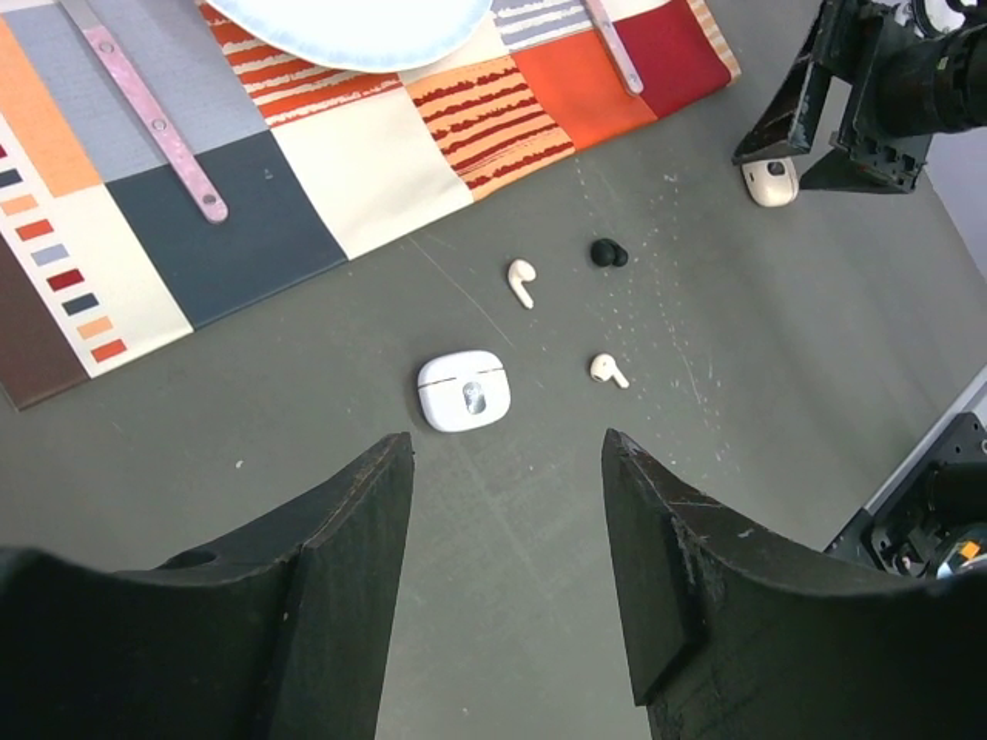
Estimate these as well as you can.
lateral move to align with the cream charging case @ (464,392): 0.9 in to the left
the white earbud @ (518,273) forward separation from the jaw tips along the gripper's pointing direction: 8.6 in
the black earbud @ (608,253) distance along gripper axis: 9.9 in
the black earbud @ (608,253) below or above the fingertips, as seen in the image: above
